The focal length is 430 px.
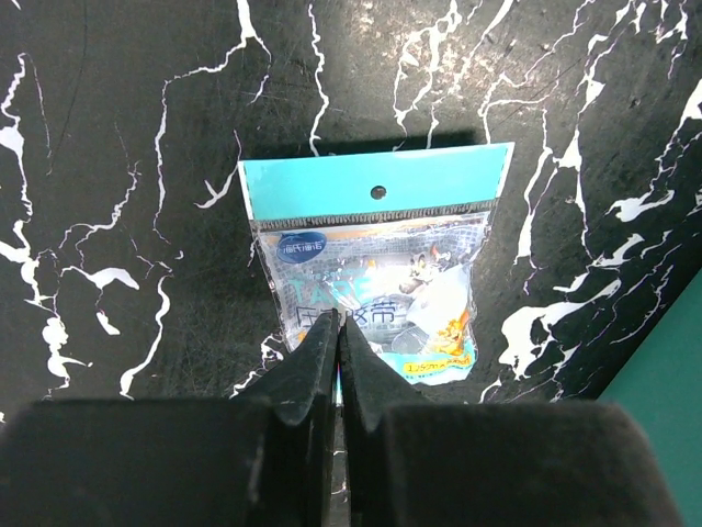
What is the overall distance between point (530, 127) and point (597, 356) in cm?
11.2

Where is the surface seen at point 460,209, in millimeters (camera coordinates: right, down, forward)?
(35, -17, 129)

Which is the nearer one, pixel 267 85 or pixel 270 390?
pixel 270 390

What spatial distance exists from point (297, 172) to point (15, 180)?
8.6cm

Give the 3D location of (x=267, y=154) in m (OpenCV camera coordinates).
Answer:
(-0.023, -0.034, 0.131)

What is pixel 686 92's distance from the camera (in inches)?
5.25

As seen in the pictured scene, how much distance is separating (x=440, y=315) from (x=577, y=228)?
0.063 metres

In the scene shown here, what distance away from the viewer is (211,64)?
118 mm

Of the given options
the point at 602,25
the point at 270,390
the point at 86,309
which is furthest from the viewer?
the point at 86,309

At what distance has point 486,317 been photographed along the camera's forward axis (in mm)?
171

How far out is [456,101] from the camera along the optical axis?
12.8cm

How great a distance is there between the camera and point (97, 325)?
157mm

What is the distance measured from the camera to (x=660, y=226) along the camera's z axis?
0.516 ft

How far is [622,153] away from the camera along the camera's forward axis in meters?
0.142

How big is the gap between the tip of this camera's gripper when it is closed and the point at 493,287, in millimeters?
62

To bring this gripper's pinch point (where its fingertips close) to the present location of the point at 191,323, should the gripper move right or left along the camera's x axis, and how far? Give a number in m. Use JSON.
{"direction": "left", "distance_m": 0.055}

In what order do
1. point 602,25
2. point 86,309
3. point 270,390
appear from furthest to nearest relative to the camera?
point 86,309 → point 602,25 → point 270,390

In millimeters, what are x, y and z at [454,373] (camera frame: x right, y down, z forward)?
(39, 37, 150)

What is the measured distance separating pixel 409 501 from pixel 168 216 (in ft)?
0.423

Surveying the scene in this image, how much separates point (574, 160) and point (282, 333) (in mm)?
119

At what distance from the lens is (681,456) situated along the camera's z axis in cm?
15.6

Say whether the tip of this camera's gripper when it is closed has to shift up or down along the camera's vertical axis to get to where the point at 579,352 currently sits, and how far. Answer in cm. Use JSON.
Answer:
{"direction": "down", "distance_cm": 1.9}

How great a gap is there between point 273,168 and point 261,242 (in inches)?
0.90

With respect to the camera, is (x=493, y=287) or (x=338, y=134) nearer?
(x=338, y=134)

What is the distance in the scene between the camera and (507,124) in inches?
5.25

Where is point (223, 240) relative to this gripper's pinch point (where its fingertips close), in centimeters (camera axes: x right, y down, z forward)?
(-3.8, -2.7, -0.5)
